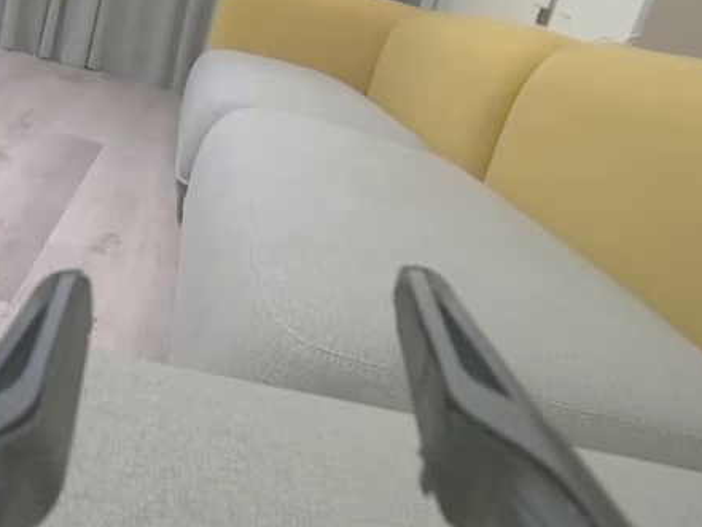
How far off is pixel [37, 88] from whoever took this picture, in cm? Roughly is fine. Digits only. 270
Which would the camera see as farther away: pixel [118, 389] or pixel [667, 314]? pixel [667, 314]
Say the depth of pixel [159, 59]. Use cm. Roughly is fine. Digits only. 353
